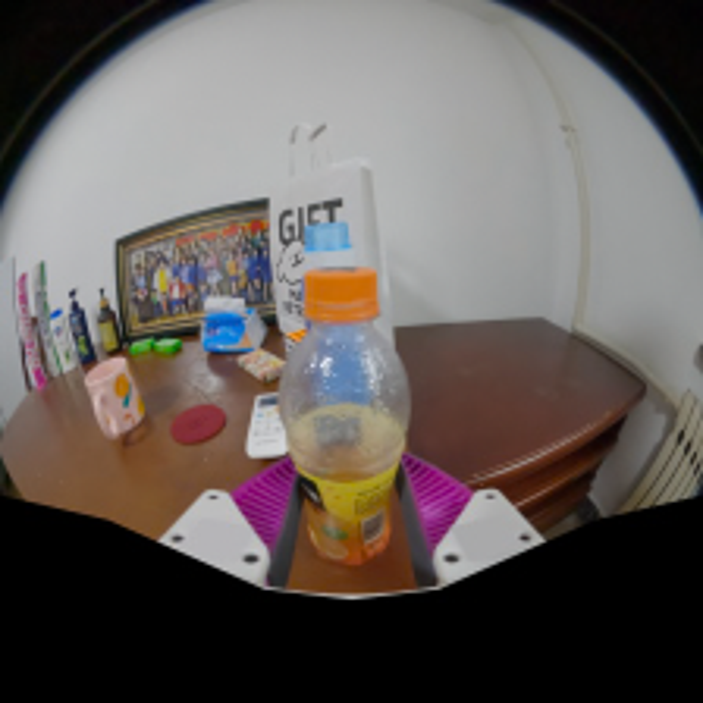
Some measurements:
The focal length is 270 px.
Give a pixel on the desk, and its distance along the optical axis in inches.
(503,384), 19.0 in
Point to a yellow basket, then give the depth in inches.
I don't see any yellow basket in this image.
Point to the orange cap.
(343,296)
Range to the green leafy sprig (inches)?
There isn't a green leafy sprig in this view.
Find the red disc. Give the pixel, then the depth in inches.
(199,418), 13.8 in
